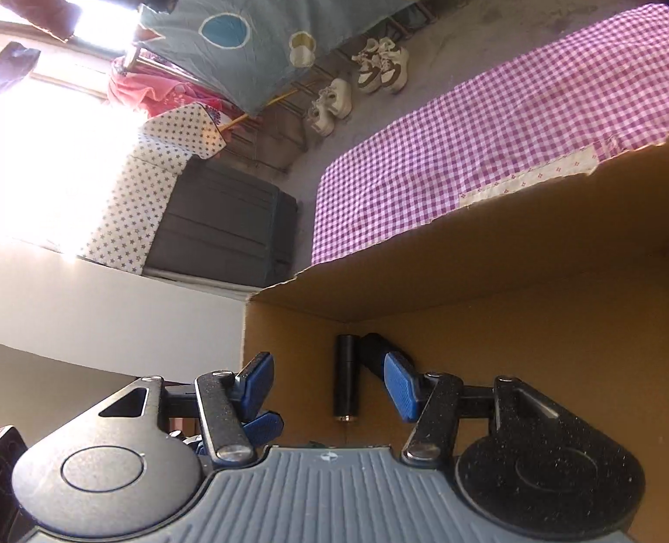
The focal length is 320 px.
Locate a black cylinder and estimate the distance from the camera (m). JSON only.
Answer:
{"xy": [346, 376], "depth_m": 0.265}

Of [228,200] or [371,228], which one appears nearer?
[371,228]

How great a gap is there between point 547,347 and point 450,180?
6.18 inches

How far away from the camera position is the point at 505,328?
0.187 meters

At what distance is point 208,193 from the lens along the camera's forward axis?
1.015 meters

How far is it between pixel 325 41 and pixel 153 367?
1309mm

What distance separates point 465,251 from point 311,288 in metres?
0.102

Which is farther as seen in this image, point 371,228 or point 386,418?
point 371,228

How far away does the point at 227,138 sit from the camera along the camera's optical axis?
1.530 m

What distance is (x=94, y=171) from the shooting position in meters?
0.867

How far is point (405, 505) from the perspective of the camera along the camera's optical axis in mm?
42

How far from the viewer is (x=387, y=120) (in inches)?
40.70

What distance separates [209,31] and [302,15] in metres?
0.389

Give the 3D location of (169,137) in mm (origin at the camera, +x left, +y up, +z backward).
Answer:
(548, 452, -920)

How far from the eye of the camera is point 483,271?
0.165 meters

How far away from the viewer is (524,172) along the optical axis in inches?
7.91

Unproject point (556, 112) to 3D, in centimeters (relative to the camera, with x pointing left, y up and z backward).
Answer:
(-17.0, 12.3, -18.4)

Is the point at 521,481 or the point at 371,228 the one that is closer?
the point at 521,481
